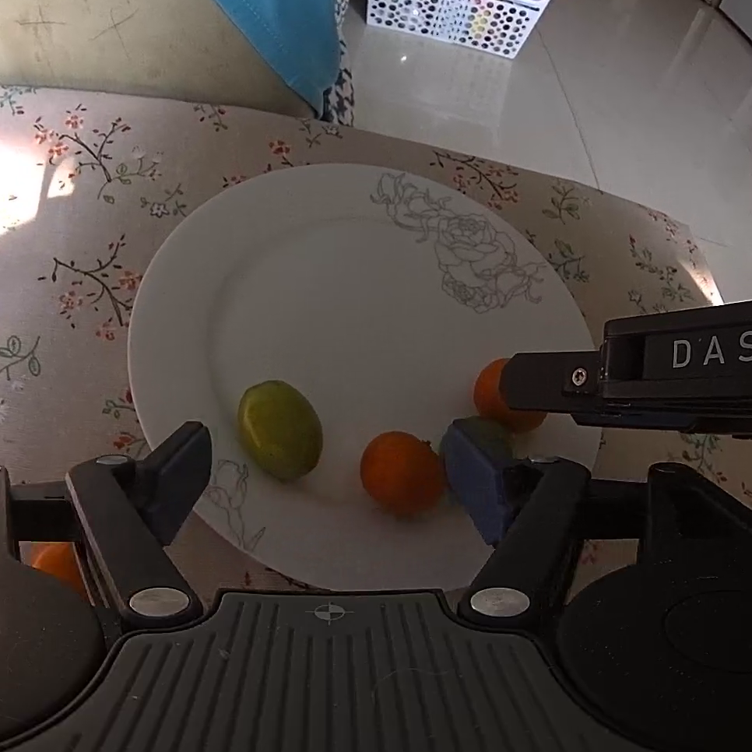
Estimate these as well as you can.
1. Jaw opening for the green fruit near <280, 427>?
0.028m
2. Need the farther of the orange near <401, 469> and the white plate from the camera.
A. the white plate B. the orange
A
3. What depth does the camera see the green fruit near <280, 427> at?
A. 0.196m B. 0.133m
A
